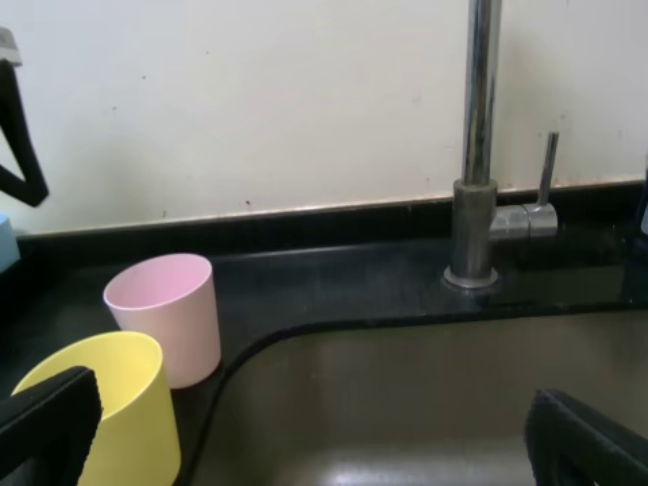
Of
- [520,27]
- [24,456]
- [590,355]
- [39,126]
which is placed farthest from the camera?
[39,126]

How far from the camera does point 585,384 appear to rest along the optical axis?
16.12 inches

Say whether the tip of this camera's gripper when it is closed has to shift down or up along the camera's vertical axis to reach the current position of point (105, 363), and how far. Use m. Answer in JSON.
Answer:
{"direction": "down", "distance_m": 0.037}

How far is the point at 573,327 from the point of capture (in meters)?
0.39

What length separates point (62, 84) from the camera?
1.474 ft

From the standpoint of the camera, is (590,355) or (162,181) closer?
(590,355)

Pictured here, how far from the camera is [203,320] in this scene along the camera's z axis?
316 mm

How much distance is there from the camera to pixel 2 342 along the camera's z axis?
410 millimetres

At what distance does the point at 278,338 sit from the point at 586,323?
266 millimetres

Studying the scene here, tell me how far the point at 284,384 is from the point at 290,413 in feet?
0.12

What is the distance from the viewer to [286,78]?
44.6cm

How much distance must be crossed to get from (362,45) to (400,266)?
22.3 cm

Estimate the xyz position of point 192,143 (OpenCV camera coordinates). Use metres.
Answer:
(-0.142, -0.107, 0.474)

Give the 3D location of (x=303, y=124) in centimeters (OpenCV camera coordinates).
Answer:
(-2.2, -12.4, 46.5)

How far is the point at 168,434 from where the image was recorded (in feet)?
0.77

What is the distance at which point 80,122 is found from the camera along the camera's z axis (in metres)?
0.47

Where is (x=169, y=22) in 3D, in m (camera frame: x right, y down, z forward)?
(-0.150, -0.214, 0.425)

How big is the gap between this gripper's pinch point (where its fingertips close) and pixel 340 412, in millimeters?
357

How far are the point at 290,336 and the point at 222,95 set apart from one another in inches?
10.04

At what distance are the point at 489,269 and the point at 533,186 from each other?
0.14m

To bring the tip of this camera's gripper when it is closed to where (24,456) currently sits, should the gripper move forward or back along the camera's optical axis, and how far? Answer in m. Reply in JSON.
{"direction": "back", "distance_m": 0.027}

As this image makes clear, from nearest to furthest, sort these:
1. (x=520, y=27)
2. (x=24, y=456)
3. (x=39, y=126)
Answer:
(x=24, y=456) < (x=520, y=27) < (x=39, y=126)

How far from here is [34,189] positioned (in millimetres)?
255

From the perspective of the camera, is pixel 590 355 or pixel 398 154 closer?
pixel 590 355

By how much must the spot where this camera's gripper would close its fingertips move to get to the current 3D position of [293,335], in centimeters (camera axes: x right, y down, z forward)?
(-2.5, 4.6, 29.1)

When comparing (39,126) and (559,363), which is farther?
(39,126)

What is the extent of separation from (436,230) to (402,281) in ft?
0.30
